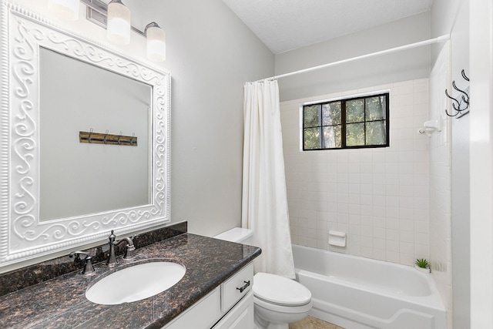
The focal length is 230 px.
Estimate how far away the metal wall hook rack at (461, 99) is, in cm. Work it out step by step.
Edge pixels: (461, 69), (462, 116)
Actual size: about 24.5 cm
Size in pixels = sqrt((462 - 461)^2 + (116 - 69)^2) = 47 px
Distance = focal length * actual size / size in pixels = 230 * 24.5 / 47 = 119.9 cm
